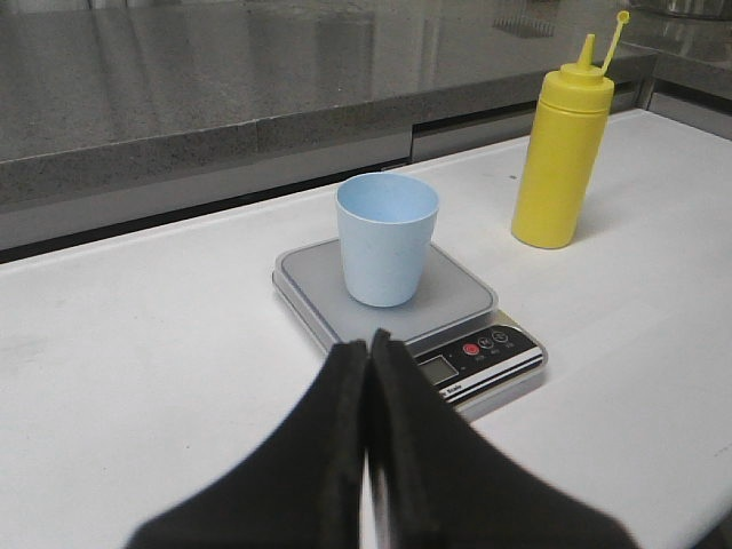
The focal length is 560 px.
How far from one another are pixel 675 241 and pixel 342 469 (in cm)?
62.0

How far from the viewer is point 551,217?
1.798ft

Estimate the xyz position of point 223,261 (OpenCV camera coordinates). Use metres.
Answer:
(-0.137, 0.012, 0.536)

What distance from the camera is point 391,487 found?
81 mm

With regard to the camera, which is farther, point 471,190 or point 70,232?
point 471,190

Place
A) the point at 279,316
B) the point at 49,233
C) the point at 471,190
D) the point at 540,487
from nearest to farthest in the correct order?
the point at 540,487 → the point at 279,316 → the point at 49,233 → the point at 471,190

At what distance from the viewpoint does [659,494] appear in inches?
13.64

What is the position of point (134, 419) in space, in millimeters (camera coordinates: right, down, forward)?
(-156, 114, 379)

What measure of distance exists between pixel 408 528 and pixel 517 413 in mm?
360

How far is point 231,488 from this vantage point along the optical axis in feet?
0.22

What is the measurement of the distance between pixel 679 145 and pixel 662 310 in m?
0.43

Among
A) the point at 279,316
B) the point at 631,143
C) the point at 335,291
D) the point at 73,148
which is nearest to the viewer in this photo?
the point at 335,291

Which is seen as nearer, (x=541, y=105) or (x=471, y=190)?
(x=541, y=105)

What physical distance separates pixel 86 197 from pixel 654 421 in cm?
52.1

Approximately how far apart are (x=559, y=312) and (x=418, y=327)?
0.15 meters

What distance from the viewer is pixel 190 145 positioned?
0.56m

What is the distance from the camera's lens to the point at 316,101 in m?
0.64

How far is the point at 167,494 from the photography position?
13.13 inches

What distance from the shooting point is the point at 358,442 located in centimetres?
8.8

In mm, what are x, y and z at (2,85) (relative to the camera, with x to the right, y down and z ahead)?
(-414, -187, 643)

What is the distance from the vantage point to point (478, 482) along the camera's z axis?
68mm

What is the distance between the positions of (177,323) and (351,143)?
0.32m

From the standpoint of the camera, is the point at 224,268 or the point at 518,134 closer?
the point at 224,268
